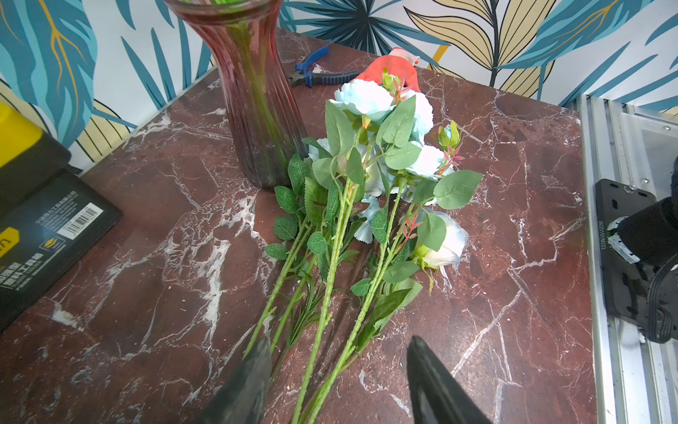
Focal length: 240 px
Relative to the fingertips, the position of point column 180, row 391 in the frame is lower.
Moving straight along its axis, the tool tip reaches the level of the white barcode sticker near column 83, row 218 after 188 mm.
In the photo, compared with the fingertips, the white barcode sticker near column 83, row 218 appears higher.
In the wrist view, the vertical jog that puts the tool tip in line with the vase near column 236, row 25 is 125 mm up.
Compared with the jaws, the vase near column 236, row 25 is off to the left.
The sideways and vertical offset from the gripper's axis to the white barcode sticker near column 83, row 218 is 306 mm left and 47 mm down.
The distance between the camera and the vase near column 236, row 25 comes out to 182 mm.
